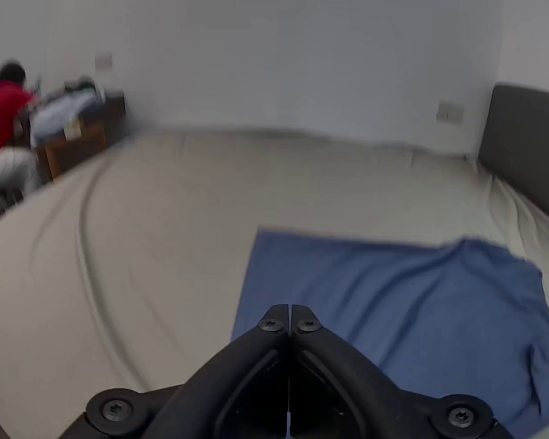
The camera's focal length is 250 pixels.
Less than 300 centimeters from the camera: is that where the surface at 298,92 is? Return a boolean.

true

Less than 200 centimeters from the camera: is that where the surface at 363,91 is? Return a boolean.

true

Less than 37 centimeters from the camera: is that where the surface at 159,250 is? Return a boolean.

false

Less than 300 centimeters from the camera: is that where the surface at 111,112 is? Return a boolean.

true

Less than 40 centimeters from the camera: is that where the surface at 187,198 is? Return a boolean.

false

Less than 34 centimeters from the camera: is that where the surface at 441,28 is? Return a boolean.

false

